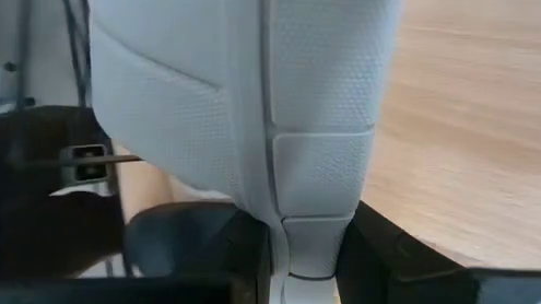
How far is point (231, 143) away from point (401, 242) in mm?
41

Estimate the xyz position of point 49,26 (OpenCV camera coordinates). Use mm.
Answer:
(-1416, -803, 2224)

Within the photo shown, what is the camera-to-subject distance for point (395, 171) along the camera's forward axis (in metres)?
0.209

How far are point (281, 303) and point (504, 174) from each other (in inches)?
5.57

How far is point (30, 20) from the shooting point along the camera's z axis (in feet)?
7.764

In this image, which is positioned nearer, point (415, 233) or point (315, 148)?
point (315, 148)

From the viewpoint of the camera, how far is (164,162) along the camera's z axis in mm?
91

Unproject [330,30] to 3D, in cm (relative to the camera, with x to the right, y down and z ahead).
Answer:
(1.1, -2.1, 6.2)

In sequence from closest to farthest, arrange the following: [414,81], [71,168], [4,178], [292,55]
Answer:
[292,55], [414,81], [71,168], [4,178]

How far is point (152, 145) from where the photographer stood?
91 mm

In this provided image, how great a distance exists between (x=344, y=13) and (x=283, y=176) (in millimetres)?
35

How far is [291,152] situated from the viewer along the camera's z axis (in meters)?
0.075

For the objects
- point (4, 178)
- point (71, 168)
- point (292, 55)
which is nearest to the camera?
point (292, 55)

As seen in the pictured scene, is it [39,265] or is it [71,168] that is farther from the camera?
[39,265]

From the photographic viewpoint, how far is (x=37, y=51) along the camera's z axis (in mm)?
2337

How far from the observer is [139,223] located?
37.4 centimetres

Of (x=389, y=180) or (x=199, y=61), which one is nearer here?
(x=199, y=61)

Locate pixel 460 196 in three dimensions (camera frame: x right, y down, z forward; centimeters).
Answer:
(10.2, 2.4, 19.0)

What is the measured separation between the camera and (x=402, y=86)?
20.2 centimetres

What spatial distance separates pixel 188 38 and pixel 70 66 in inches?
95.27

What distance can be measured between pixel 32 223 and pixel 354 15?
2.615ft

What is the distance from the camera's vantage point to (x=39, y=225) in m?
0.687

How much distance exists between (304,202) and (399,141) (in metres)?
0.144
